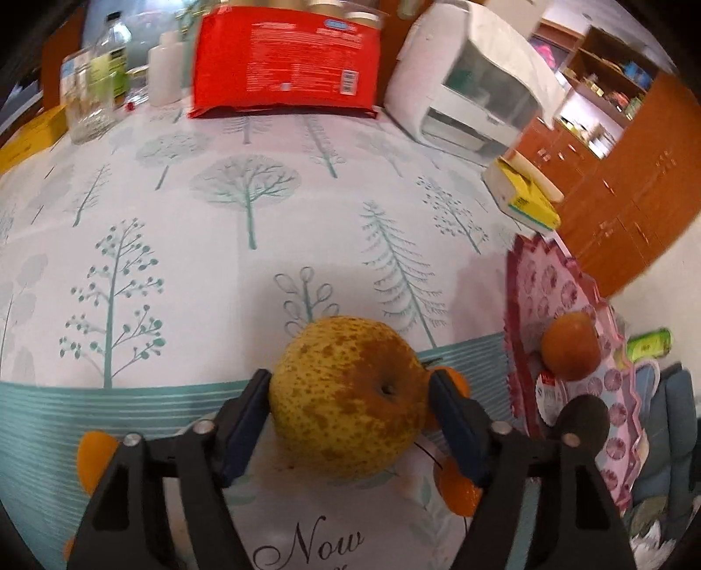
What distance separates pixel (274,304) from the camera? Answer: 157 millimetres.
How far from the camera would you say pixel (394,207) is? Answer: 252 millimetres.
Which is further into the scene, pixel (550,317) or pixel (470,387)? Answer: Pixel (550,317).
How do pixel (455,503) and pixel (435,456) compare, which is closer to the camera? Answer: Pixel (455,503).
Please report the distance between the lens and pixel (498,107). Answer: 327 millimetres.
What distance is there between pixel (394,207) and pixel (455,503)? Answer: 250 millimetres.
What's the spatial distance between pixel (435,456) and pixel (498,107)? Answer: 522 millimetres.
